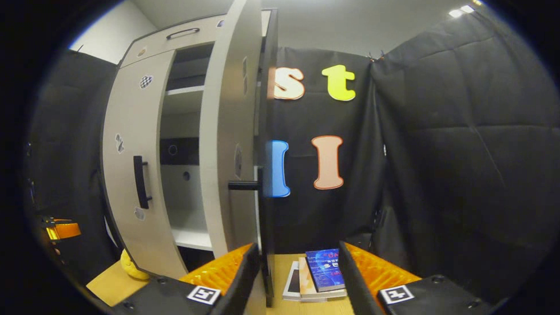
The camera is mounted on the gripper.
Q: I need to know: is pixel (151, 119) nearer the camera than pixel (329, 70) is?
A) No B) Yes
A: B
Q: depth from camera for pixel (375, 128)
A) 146.8 centimetres B) 238.5 centimetres C) 90.4 centimetres
A: C
Q: Pixel (384, 51) is how far from the camera?
A) 182.2 centimetres B) 89.8 centimetres
A: B
Q: What distance is pixel (277, 205) from the camera at?
A) 47.0 centimetres B) 87.5 centimetres
A: B
Q: Tell me the distance between the camera and pixel (308, 153).
A) 89.9 centimetres B) 62.3 centimetres
A: A
Q: Guess how far pixel (283, 114) is from the lens.
A) 89.6 centimetres B) 192.3 centimetres
A: A
